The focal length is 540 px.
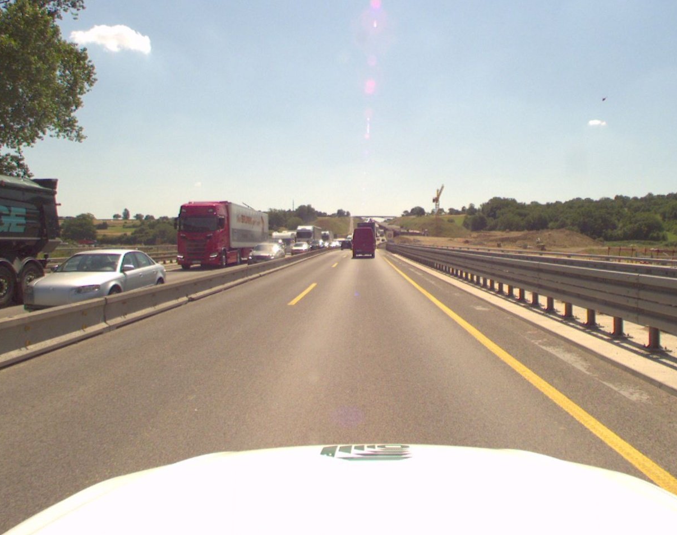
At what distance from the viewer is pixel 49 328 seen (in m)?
8.12

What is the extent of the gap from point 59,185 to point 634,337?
49.7 ft

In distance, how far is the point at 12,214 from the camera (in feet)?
45.8

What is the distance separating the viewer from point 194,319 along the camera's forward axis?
37.0 ft

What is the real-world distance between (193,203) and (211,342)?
25.9 metres

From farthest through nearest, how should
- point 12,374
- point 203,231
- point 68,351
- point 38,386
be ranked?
point 203,231
point 68,351
point 12,374
point 38,386

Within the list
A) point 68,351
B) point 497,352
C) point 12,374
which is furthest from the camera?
point 68,351

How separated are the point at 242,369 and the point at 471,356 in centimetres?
298

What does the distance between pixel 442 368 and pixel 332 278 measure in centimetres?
1601

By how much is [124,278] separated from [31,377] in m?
6.21

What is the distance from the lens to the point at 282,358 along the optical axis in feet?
23.9

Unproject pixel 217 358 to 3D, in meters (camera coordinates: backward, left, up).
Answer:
(-7.41, 1.59, -1.18)

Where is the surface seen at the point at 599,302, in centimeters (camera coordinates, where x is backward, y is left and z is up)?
(-823, -402, -52)

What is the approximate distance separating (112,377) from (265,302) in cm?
775

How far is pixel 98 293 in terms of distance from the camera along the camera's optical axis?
38.1ft

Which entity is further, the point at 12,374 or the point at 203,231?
the point at 203,231

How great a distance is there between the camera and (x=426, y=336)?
878 cm

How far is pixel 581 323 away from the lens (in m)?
9.29

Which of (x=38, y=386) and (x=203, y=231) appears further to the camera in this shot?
(x=203, y=231)

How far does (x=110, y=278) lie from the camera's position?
39.6ft

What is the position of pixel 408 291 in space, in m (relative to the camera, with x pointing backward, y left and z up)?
(-16.71, -2.18, -0.69)

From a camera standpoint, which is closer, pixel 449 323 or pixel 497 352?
pixel 497 352

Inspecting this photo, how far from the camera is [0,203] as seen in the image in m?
13.5
